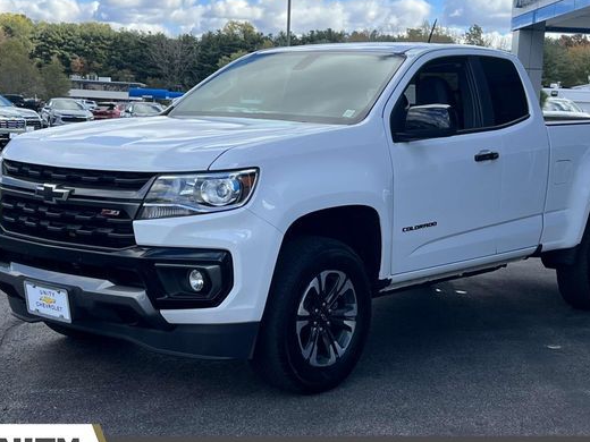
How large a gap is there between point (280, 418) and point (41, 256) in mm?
1514

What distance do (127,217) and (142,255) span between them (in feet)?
0.71

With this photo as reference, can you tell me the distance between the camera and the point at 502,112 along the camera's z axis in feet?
20.9

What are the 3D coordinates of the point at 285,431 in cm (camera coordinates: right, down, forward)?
(-5, 104, 447)

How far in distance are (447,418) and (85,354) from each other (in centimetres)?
238

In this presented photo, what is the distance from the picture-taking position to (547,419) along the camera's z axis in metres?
4.69

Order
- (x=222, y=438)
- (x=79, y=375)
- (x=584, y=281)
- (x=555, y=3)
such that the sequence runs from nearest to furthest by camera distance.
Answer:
(x=222, y=438)
(x=79, y=375)
(x=584, y=281)
(x=555, y=3)

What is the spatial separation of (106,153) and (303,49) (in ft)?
7.64

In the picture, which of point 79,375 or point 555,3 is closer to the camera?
point 79,375

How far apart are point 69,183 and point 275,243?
1112 mm

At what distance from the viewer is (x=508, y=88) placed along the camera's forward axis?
6.53 meters

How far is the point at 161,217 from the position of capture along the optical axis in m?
4.43

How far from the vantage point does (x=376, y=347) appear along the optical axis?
6089 mm

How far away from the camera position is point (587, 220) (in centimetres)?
702

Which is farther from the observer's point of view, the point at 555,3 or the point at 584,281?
the point at 555,3

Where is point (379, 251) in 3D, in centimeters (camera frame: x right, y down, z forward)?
(50, 18, 528)

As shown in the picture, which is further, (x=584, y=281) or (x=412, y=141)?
(x=584, y=281)

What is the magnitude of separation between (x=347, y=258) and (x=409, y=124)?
98 cm

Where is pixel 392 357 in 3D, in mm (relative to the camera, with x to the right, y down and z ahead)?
(629, 887, 5845)

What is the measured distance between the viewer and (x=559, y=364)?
577 centimetres

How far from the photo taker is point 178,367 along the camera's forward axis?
552cm

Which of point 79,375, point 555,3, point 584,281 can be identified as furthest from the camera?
point 555,3

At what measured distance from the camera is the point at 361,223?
525cm
